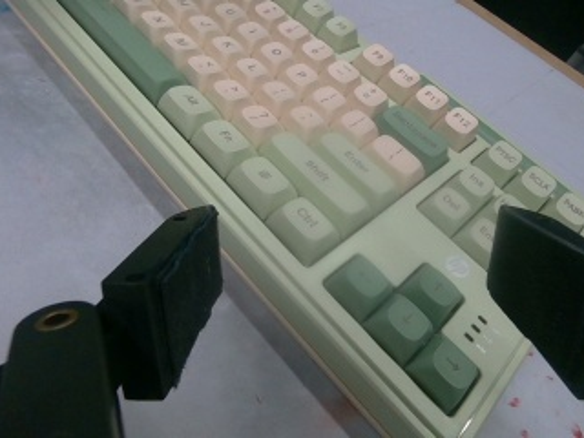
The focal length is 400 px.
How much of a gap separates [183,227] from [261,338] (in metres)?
0.068

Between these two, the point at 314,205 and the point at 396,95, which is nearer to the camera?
the point at 314,205

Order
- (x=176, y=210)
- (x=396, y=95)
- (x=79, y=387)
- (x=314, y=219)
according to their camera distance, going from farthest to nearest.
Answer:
(x=396, y=95) → (x=176, y=210) → (x=314, y=219) → (x=79, y=387)

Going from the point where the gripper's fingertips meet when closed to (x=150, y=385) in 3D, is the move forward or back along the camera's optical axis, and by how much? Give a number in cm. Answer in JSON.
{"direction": "back", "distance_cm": 4.0}

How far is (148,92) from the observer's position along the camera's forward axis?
17.0cm

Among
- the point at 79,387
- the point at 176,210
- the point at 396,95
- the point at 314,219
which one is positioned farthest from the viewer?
the point at 396,95

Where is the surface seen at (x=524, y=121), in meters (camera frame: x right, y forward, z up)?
(0.175, 0.284, 0.074)

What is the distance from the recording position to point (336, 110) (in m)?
0.181

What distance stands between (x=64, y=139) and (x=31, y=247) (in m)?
0.053

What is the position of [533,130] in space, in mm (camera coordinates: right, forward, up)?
(179, 279, 66)

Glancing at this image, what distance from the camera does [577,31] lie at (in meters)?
1.293

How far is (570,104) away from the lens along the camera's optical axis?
0.320 m

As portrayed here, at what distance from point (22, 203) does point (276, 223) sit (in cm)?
9.3

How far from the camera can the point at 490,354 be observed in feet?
0.429

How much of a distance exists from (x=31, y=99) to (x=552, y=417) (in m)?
0.256

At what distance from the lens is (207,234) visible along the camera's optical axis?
91mm

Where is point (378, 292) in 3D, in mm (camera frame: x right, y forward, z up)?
(29, 129, -24)

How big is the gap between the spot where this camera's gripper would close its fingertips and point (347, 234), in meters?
0.037

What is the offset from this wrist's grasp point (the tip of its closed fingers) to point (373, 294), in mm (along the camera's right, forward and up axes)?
(9, 17, -18)

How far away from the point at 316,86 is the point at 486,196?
93 mm

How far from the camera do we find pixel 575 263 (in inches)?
2.76

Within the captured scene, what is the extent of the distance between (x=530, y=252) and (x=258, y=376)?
0.305 feet

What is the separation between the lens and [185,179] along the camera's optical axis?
0.499 ft

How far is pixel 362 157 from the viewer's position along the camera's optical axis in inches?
6.50

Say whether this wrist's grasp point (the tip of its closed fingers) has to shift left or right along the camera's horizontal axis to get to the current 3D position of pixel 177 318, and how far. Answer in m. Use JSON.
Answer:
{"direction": "left", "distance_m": 0.039}

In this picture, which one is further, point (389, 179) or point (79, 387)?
point (389, 179)

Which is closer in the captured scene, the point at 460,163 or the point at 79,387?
the point at 79,387
